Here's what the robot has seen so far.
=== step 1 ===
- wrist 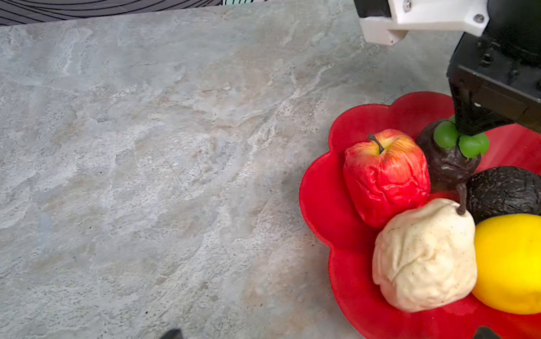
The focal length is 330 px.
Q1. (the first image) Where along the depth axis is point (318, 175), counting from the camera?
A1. 10.9 inches

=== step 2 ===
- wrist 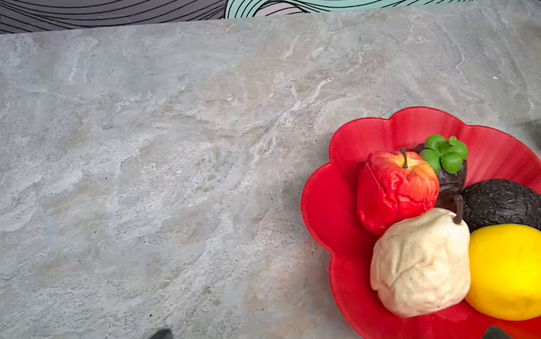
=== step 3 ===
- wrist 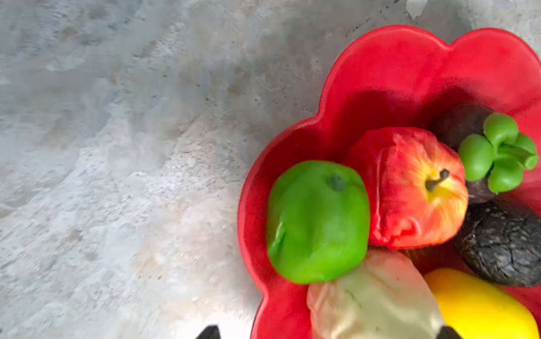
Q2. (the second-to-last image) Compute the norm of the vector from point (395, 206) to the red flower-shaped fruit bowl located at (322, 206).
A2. 2.4 inches

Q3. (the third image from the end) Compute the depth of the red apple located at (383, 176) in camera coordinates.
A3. 9.8 inches

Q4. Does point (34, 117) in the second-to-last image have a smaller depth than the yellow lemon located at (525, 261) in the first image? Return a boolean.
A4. false

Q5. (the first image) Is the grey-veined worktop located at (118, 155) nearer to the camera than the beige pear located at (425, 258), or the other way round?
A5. the beige pear

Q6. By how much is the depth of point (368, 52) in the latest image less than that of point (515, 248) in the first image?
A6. 1.5 inches

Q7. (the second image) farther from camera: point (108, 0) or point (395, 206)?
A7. point (108, 0)

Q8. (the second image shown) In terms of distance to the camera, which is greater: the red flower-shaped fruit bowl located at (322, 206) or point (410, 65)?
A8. point (410, 65)

